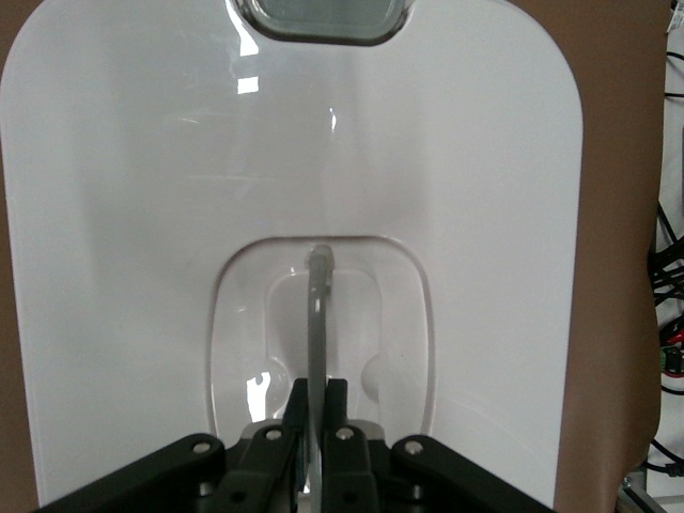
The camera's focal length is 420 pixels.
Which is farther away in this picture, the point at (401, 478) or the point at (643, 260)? The point at (643, 260).
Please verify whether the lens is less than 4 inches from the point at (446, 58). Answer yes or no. No.
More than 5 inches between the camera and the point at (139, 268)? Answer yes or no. Yes.
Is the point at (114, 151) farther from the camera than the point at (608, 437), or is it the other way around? The point at (608, 437).
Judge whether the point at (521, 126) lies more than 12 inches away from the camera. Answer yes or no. No.
